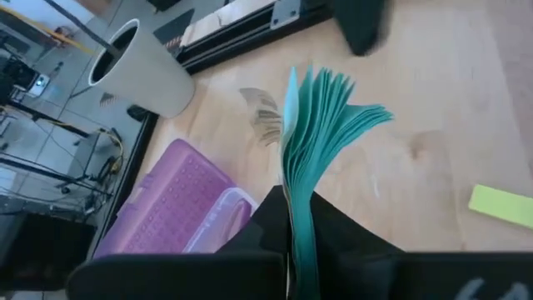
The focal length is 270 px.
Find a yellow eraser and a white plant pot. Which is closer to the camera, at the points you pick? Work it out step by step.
Yellow eraser: pixel (504, 207), depth ≈ 19.1 cm
White plant pot: pixel (142, 71), depth ≈ 42.7 cm
Comparison: 19.1 < 42.7
Closer: yellow eraser
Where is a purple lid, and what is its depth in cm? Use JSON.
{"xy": [170, 207], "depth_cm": 37.5}
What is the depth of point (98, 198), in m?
2.508
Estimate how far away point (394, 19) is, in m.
0.322
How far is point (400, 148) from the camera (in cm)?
25.2
